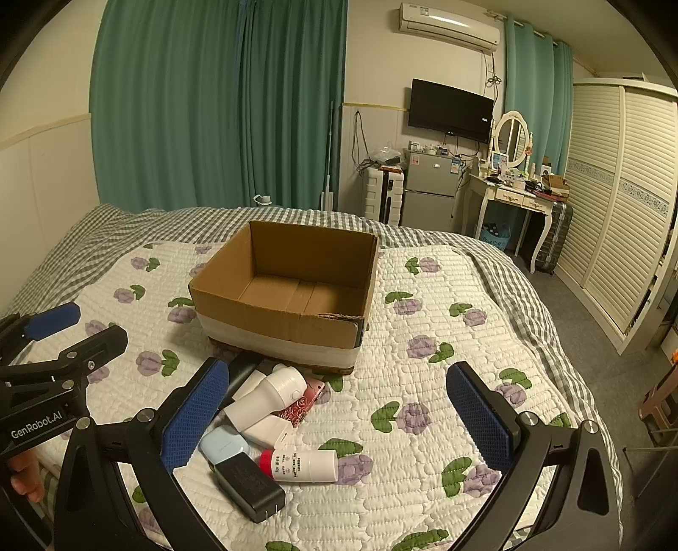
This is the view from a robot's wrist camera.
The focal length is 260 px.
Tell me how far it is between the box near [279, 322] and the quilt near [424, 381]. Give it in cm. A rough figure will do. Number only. 20
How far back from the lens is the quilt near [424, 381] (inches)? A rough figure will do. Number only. 12
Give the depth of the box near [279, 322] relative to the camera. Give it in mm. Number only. 273
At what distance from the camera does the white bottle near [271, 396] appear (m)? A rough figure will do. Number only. 0.27
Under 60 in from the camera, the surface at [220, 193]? No.
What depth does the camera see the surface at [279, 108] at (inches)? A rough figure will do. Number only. 74
